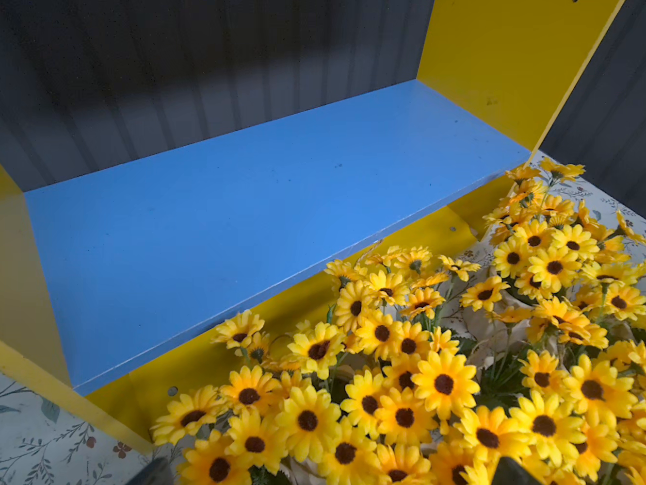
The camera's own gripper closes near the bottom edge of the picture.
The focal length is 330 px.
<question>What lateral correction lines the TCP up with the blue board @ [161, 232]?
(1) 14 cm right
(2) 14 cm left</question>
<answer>2</answer>
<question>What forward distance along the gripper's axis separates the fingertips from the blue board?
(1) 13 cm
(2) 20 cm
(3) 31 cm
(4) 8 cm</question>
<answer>2</answer>
